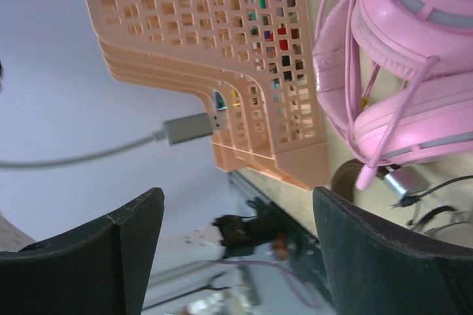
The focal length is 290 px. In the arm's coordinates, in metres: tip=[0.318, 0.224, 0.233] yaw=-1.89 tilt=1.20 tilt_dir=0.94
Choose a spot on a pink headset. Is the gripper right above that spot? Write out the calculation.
Pink headset: pixel (439, 42)
Spot straight below the gripper: (410, 145)
Gap right in the image ≈ -0.012 m (measured parallel to the ground, though from here the point appears right of the landing spot)
Gap up in the image ≈ 0.061 m
Image right, in the arm's axes = (cos(yaw), sin(yaw)) = (cos(-1.89), sin(-1.89)) = (-0.314, -0.949)
Image up, in the arm's axes = (-sin(yaw), cos(yaw)) = (0.949, -0.314)
Move = gap right × image right + gap up × image up = -0.012 × (-0.314, -0.949) + 0.061 × (0.949, -0.314) = (0.062, -0.008) m
Goal = tip + move = (0.318, 0.224) + (0.062, -0.008) = (0.380, 0.216) m
Distance to move = √(0.062² + (-0.008)²) = 0.063 m
Lined up (within 0.02 m)? 0.063 ≥ 0.02, so no
